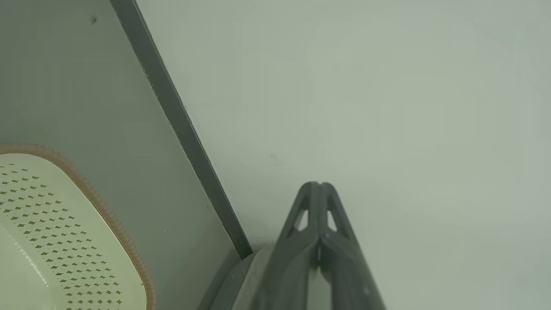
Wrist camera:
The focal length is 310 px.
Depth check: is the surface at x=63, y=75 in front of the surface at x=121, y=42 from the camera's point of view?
yes
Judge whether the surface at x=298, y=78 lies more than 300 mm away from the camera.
yes
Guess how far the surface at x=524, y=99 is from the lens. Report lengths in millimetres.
498 mm
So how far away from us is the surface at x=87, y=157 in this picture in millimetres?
556 mm
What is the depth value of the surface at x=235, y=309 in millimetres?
658 mm
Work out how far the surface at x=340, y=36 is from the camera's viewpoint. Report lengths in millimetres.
543 mm
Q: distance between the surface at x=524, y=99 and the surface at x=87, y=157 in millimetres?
773 mm
